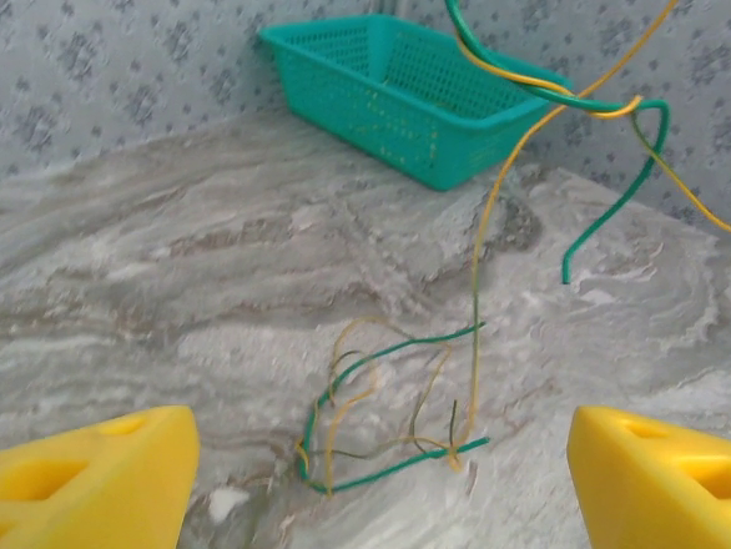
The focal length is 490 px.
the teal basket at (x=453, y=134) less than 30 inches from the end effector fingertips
Yep

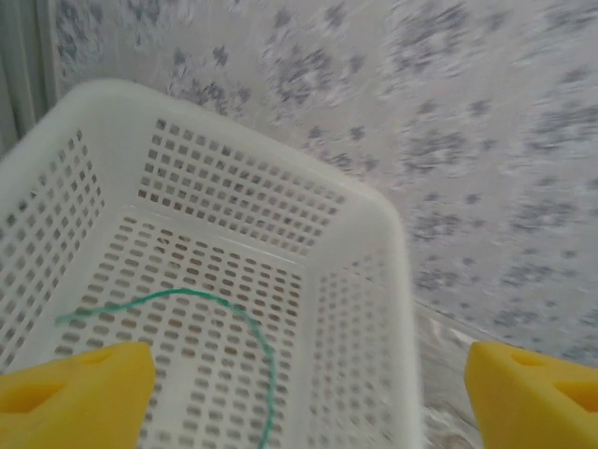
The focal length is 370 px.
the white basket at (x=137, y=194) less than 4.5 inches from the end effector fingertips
Nope

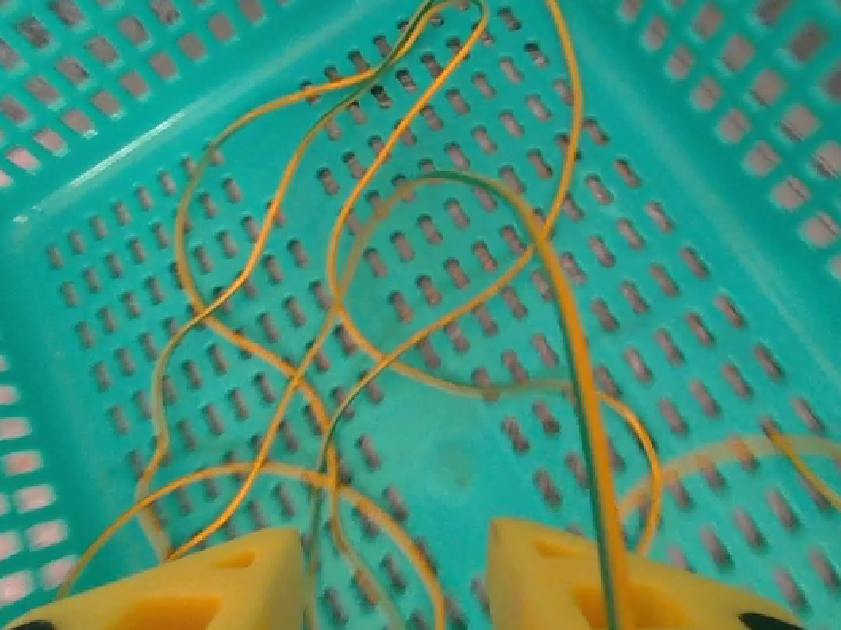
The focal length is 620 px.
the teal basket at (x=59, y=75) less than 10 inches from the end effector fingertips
Yep

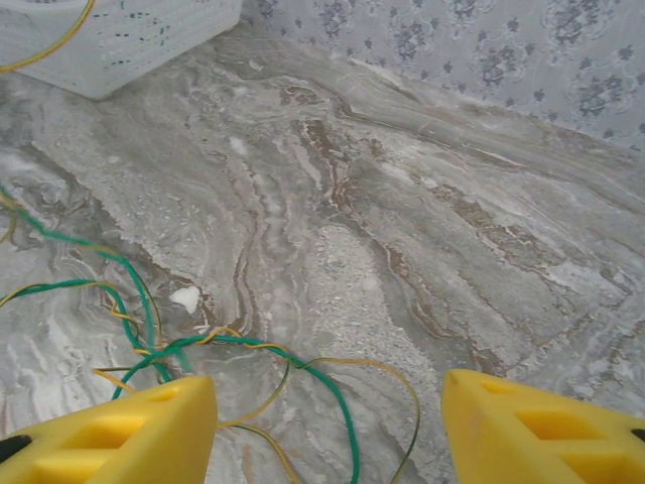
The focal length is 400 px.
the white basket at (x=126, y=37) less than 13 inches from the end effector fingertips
Nope

